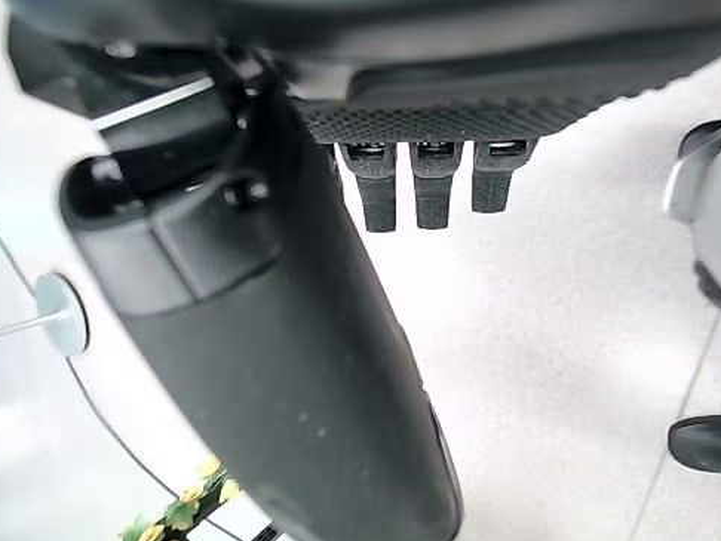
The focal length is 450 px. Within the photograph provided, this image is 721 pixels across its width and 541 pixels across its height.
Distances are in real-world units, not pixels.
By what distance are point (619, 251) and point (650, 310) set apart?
3.10 inches

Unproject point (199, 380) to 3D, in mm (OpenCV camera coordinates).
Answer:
(-22, 15, 63)

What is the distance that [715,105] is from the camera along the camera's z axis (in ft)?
1.408

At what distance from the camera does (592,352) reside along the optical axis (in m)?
0.550

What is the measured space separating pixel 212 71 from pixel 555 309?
1.899ft

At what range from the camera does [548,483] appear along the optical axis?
2.043 feet

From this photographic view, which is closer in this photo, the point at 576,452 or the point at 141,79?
the point at 141,79

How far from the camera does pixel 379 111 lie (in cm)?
7.0

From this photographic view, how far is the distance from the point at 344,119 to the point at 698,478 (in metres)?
0.671

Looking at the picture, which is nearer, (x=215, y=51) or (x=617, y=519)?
(x=215, y=51)

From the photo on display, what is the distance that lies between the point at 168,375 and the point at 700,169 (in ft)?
0.963

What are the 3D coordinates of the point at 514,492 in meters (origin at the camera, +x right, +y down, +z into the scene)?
(0.231, 0.332, 0.654)

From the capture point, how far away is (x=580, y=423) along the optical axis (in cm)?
57.9

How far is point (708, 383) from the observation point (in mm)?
493

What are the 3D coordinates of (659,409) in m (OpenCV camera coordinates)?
(0.366, 0.170, 0.526)

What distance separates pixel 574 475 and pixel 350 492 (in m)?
0.647

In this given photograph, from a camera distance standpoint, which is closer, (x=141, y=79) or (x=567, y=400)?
(x=141, y=79)

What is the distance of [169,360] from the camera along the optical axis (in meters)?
0.062

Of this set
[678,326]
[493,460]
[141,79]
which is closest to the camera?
[141,79]

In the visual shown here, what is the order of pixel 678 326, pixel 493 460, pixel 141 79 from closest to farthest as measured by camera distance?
1. pixel 141 79
2. pixel 678 326
3. pixel 493 460

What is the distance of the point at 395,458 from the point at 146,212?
59 millimetres

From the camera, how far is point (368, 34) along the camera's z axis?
4.9 centimetres

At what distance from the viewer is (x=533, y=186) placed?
537 mm
